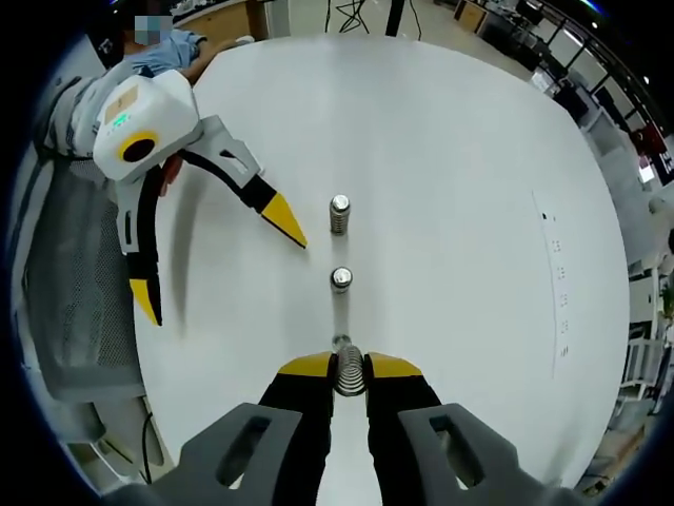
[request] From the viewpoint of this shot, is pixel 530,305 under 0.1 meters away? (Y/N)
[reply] N.
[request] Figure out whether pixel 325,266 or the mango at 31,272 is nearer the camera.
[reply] Mango not found.
